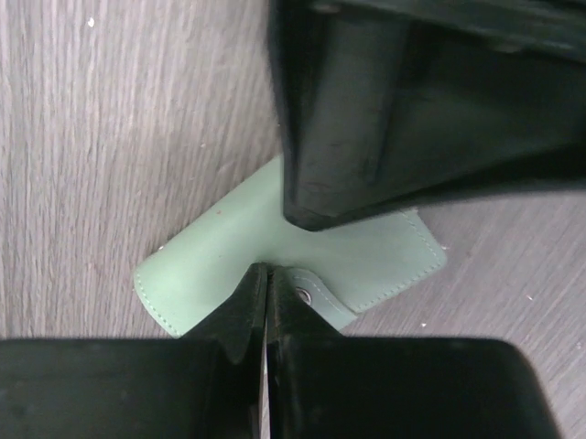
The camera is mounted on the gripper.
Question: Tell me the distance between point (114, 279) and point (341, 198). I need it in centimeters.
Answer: 11.8 centimeters

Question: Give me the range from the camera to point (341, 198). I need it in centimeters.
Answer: 11.1 centimeters

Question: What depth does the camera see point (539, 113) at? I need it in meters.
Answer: 0.071 meters

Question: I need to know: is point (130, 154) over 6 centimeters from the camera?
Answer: yes

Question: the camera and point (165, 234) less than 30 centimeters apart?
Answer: yes

